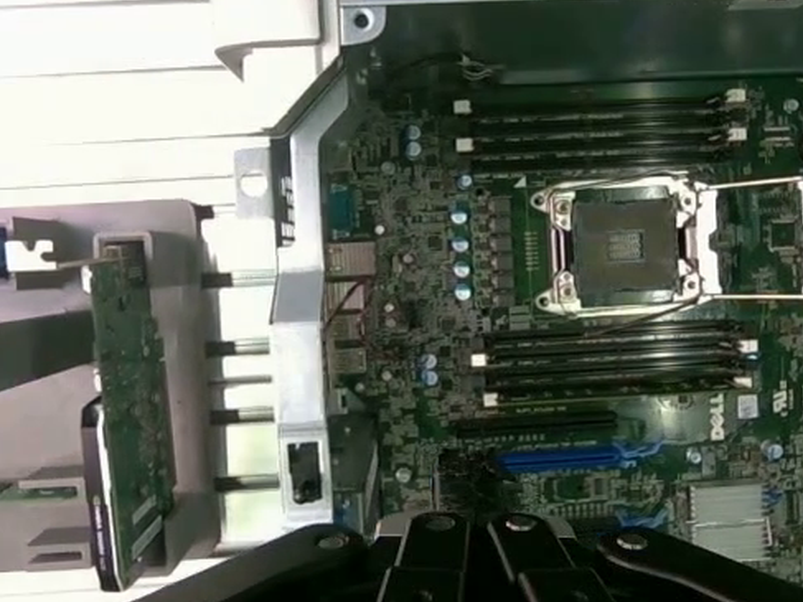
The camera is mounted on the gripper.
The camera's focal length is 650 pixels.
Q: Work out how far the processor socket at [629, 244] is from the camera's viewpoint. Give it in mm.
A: 360
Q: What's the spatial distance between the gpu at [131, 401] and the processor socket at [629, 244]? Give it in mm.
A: 271
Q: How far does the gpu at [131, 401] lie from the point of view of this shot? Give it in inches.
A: 12.4
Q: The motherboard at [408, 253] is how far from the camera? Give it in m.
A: 0.358
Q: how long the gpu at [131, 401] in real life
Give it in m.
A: 0.167
